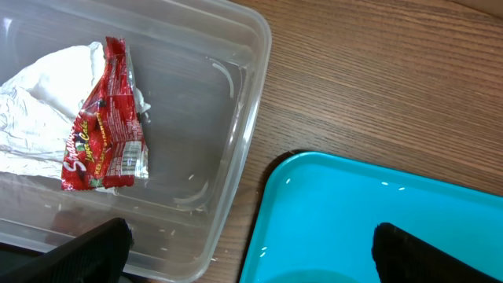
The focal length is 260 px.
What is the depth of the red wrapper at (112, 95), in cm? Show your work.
Actual size ≈ 13.0 cm
Opposite edges: (101, 186), (120, 40)
Size in pixels = sqrt((120 - 101)^2 + (186 - 40)^2) = 147 px
Depth = focal length * actual size / size in pixels = 260 * 13.0 / 147 = 23.0 cm
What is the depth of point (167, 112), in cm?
26.2
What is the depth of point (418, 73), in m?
0.273
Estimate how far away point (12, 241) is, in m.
0.163
